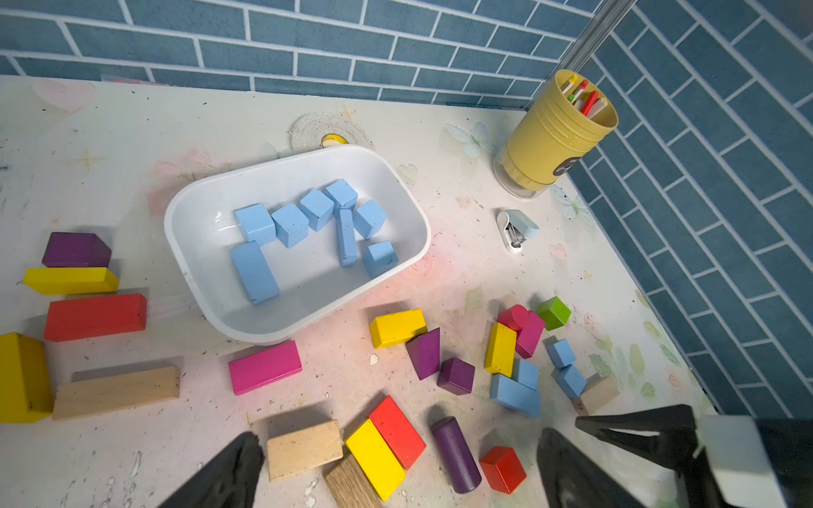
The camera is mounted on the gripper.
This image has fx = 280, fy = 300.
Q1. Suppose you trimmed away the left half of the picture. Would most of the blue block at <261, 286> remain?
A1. No.

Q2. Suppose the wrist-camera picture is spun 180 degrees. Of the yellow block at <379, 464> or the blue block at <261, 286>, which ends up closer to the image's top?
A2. The yellow block.

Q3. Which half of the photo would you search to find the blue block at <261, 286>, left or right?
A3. Left.

